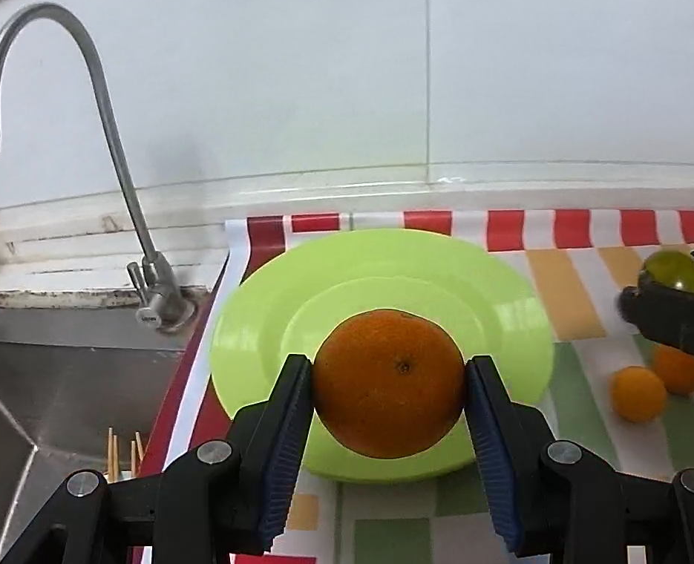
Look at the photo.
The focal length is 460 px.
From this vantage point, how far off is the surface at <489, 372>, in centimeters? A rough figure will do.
11
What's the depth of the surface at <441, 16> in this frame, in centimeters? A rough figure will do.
29
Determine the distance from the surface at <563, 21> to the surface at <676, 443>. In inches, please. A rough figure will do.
12
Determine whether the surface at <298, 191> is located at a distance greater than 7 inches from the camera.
Yep
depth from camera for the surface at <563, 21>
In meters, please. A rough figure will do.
0.29
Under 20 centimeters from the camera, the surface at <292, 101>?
Nope
